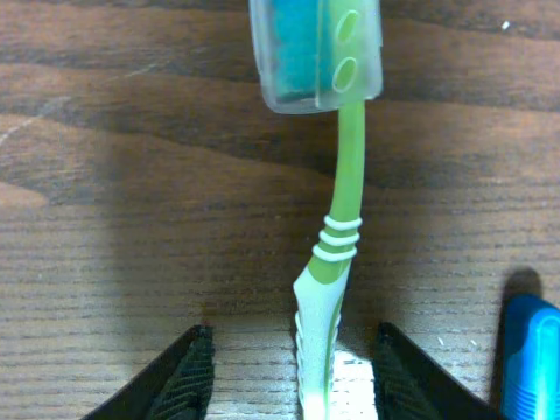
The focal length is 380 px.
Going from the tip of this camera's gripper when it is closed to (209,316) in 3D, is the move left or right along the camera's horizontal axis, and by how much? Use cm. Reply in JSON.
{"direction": "left", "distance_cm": 1.8}

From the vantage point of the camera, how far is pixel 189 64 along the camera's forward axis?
84 millimetres

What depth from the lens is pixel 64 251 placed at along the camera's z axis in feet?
0.309

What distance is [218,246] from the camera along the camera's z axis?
0.093m

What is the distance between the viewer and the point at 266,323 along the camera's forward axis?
9.6cm

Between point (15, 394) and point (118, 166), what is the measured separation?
71mm

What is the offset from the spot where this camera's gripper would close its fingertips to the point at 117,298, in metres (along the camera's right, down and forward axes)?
(-0.041, -0.011, 0.001)

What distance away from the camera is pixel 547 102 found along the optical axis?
0.274ft

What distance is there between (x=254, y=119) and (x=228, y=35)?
0.019 metres

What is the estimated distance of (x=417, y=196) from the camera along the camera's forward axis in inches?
3.49

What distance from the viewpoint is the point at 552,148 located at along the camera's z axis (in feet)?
0.281

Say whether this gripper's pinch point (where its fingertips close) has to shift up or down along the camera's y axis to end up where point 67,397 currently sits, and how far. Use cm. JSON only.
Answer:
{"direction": "down", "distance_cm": 1.7}

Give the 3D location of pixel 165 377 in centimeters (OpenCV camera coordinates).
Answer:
(-2.1, 3.0, 6.8)

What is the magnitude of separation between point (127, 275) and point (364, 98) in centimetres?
7.0

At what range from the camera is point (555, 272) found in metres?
0.092

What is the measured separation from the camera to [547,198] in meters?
0.088

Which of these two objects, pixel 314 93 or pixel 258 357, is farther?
pixel 258 357

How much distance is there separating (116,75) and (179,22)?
18 millimetres

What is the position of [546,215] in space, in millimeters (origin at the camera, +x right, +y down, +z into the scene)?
(64, 1, 89)

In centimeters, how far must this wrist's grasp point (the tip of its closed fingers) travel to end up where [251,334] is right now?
0.8

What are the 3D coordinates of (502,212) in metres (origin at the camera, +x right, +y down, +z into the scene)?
(0.053, 0.001, 0.089)

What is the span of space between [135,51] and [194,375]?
0.072 metres
